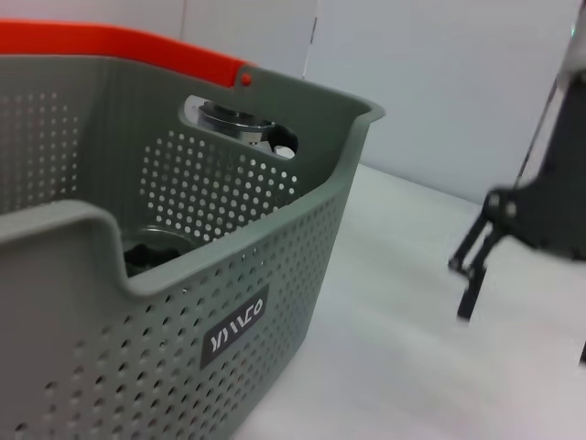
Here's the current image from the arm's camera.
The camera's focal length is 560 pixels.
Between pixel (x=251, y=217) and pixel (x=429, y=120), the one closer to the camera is pixel (x=251, y=217).
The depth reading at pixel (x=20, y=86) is 16.0 inches.
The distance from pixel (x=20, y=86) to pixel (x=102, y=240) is 11.9 inches.
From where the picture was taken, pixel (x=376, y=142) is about 36.7 inches away.
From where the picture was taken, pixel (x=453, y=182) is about 35.0 inches away.
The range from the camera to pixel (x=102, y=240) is 6.2 inches.
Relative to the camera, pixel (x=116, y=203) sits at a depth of 19.8 inches.
